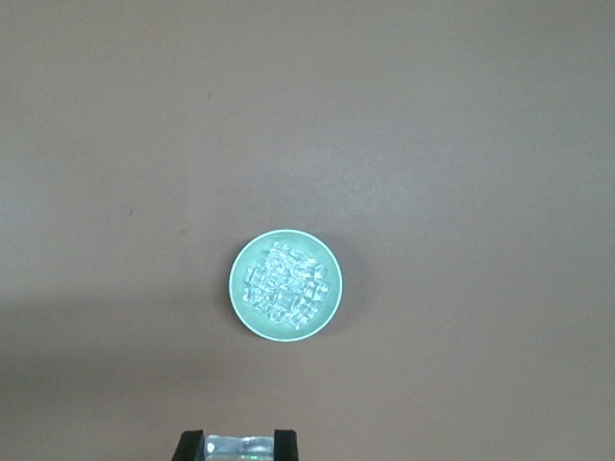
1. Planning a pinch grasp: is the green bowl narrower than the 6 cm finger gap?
No.
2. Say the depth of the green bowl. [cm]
About 57.5 cm.
